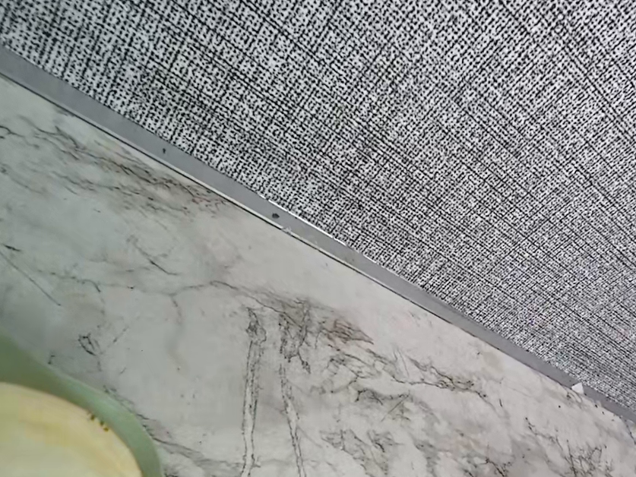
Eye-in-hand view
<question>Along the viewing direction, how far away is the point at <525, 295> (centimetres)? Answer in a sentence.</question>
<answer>The point at <525, 295> appears at a camera distance of 52.8 centimeters.</answer>
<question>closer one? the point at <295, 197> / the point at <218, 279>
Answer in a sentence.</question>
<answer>Out of the point at <295, 197> and the point at <218, 279>, closest to the camera is the point at <218, 279>.</answer>
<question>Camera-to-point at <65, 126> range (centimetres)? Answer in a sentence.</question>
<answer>Relative to the camera, the point at <65, 126> sits at a depth of 40.4 centimeters.</answer>
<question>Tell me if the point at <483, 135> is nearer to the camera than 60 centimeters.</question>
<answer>yes</answer>
